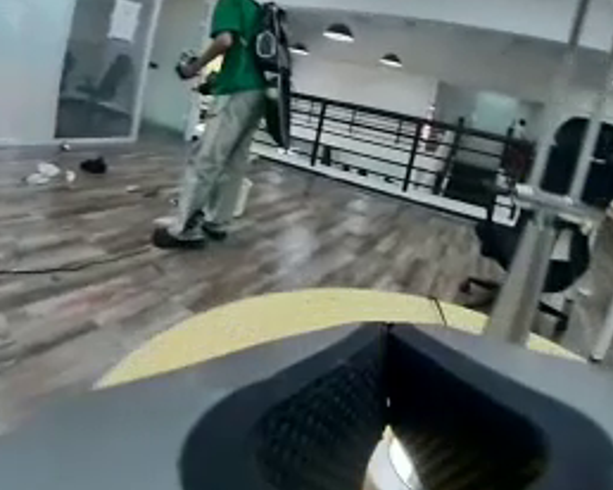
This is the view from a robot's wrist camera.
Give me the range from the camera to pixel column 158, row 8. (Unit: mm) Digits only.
3809
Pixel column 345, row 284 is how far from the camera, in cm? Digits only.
209.8
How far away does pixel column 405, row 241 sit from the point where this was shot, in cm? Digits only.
281.7
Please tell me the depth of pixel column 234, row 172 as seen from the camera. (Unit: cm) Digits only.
227.2
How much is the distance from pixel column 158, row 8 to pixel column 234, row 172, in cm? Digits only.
320.3
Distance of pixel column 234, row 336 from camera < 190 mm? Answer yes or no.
No.
